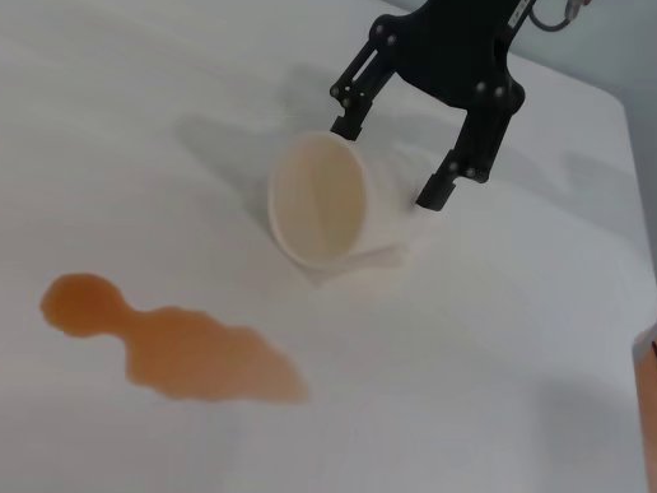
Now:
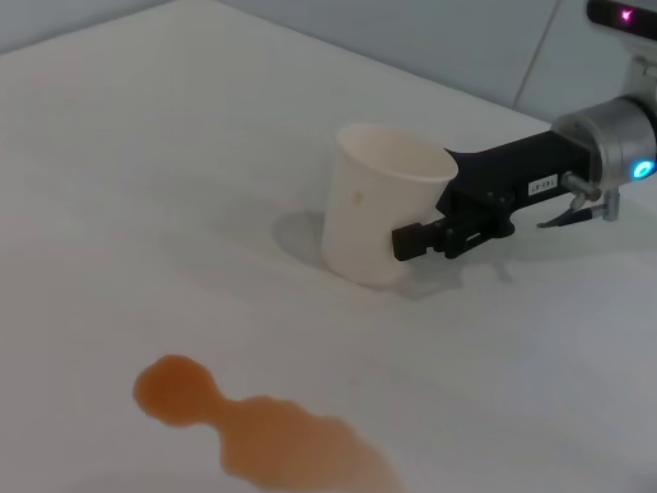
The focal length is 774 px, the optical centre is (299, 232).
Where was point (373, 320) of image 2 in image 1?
[288, 233]
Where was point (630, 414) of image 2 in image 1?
[534, 321]
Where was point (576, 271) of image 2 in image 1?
[491, 186]
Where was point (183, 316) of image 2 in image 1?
[91, 229]
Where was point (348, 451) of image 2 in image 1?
[256, 359]
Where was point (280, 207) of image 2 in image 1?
[197, 119]
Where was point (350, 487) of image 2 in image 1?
[257, 392]
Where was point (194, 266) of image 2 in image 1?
[103, 179]
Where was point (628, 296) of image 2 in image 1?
[540, 209]
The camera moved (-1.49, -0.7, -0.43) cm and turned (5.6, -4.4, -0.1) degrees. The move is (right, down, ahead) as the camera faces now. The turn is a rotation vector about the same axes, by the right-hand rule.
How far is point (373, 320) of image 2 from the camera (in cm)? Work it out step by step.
In image 1: (288, 233)
Lens distortion: small
With the camera's turn undone = (288, 233) rotated by (-5.6, 4.4, 0.1) degrees = (348, 309)
Parallax in x = 348 − 373 = -25 px
Pixels from centre = 348 − 299 = 49 px
Depth = (focal length × move right − pixels from centre × move ahead) ÷ parallax = (774 × (-1.49) − 49 × (-0.43)) ÷ (-25) = (-1153.26 − (-21.07)) ÷ (-25) = -1132.19 ÷ (-25) = 45.3 cm
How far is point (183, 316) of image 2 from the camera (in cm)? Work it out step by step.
In image 1: (91, 229)
Lens distortion: small
With the camera's turn undone = (91, 229) rotated by (-5.6, 4.4, 0.1) degrees = (153, 304)
Parallax in x = 153 − 183 = -30 px
Pixels from centre = 153 − 299 = -146 px
Depth = (focal length × move right − pixels from centre × move ahead) ÷ parallax = (774 × (-1.49) − (-146) × (-0.43)) ÷ (-30) = (-1153.26 − 62.78) ÷ (-30) = -1216.04 ÷ (-30) = 40.5 cm
